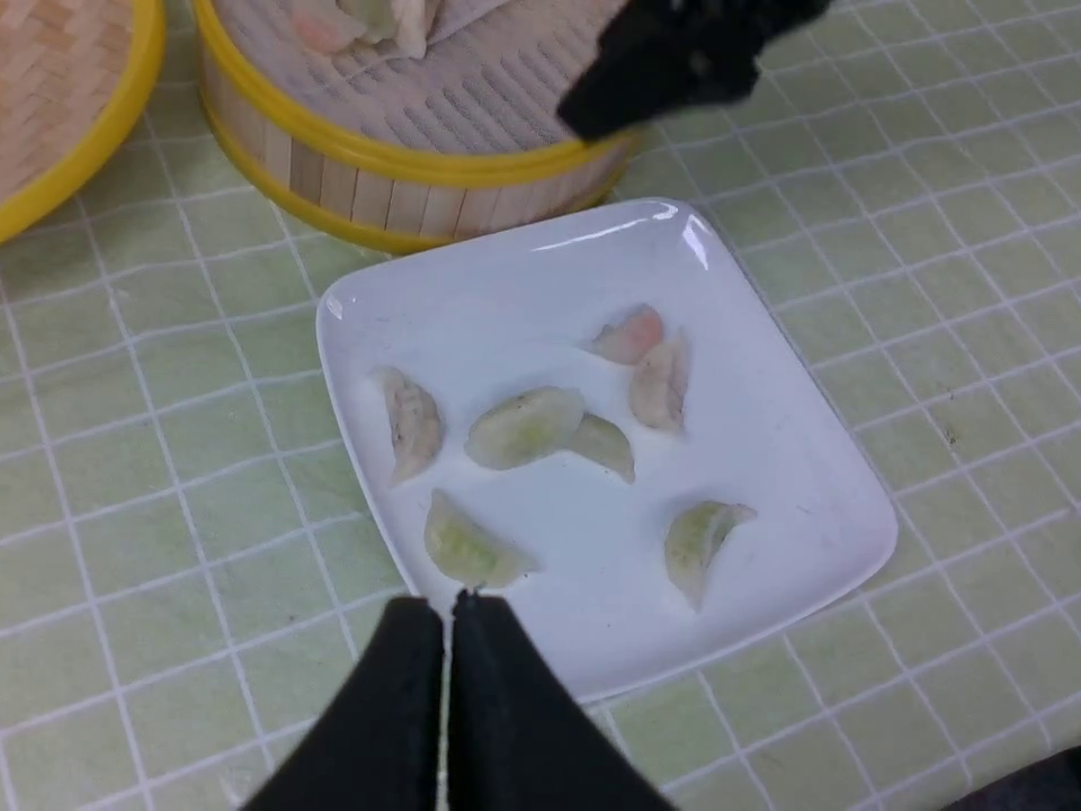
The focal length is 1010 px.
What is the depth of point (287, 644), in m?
0.434
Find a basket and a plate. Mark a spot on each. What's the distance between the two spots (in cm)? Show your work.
Basket: at (402, 198), depth ≈ 50.2 cm
Plate: at (476, 313), depth ≈ 52.0 cm
Difference across the image ≈ 6.7 cm
Depth difference = 52.0 − 50.2 = 1.8 cm
Distance = √(difference across the image² + depth difference²) = √(6.7² + 1.8²) = 6.9 cm
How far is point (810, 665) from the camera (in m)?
0.468
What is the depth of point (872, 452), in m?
0.528
